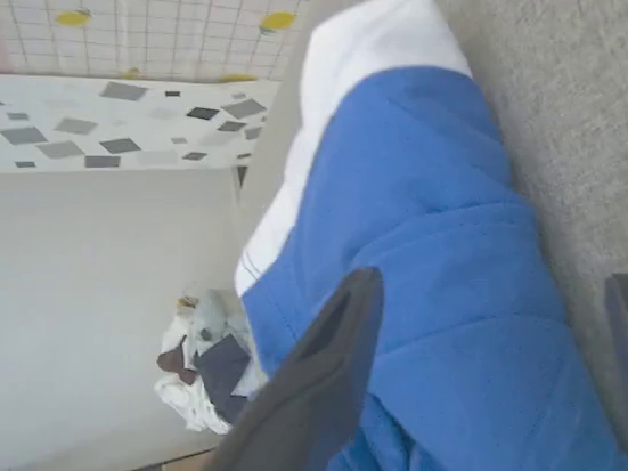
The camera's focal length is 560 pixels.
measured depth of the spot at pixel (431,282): 14.1cm
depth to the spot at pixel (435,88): 16.4cm
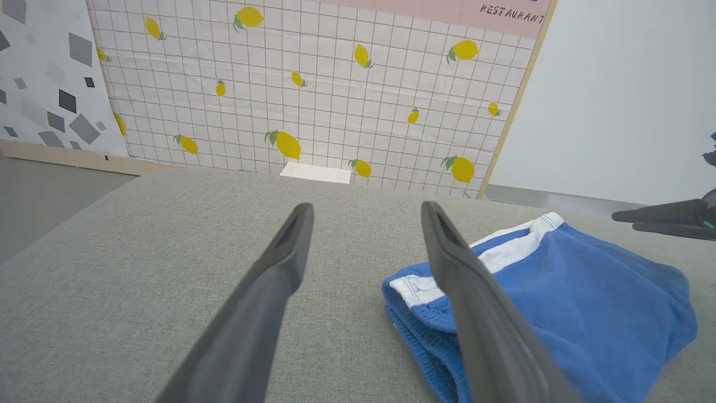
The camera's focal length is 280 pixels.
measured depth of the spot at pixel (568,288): 22.0cm
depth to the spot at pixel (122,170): 100.2cm
